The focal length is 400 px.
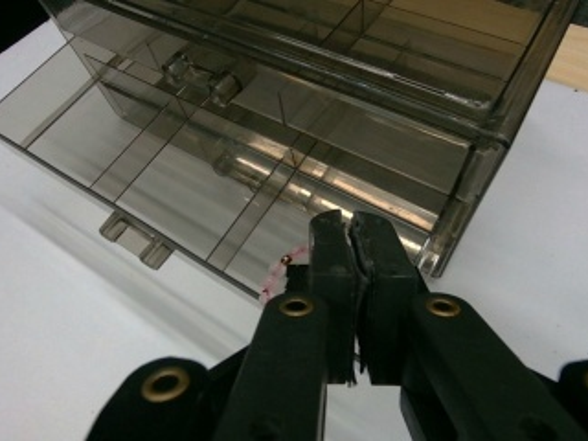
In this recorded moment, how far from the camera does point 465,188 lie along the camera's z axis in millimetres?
129

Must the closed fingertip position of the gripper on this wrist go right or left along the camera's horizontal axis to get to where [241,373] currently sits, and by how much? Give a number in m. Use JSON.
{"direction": "left", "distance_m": 0.022}

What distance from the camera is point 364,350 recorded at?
0.267ft

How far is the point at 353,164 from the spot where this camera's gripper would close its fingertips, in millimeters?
57

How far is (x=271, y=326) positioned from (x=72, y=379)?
17.7 centimetres

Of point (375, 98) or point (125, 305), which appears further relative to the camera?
point (125, 305)

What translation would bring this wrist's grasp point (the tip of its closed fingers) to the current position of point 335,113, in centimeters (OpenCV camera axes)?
(0.0, -4.4, 2.8)

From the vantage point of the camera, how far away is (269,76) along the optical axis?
145mm

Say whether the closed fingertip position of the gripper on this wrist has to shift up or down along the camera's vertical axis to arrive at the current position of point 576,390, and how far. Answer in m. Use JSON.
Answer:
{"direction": "down", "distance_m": 0.018}

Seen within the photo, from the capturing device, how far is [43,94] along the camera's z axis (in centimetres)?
22.1

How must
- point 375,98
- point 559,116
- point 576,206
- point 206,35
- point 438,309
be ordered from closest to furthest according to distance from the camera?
point 438,309 → point 375,98 → point 206,35 → point 576,206 → point 559,116

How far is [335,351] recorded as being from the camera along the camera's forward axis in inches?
3.15

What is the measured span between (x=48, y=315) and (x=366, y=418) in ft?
0.563

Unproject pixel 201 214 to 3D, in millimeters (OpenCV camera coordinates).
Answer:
(-54, -4, 238)

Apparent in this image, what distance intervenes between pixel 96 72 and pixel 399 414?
0.241 m

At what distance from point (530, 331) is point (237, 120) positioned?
0.168 meters

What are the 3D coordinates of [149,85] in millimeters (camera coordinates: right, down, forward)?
(-76, -72, 215)

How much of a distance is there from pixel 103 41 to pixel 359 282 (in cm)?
18.7

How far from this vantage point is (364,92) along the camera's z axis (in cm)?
12.5

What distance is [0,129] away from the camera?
21.0cm

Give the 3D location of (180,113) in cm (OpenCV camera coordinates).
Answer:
(-6.1, -5.9, 22.2)

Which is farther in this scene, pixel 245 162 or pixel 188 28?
pixel 245 162

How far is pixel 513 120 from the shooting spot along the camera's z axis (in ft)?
0.364

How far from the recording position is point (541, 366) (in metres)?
0.172

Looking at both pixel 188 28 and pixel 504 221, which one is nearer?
pixel 188 28

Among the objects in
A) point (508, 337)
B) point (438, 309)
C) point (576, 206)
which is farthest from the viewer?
point (576, 206)

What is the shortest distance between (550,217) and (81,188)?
0.230 metres
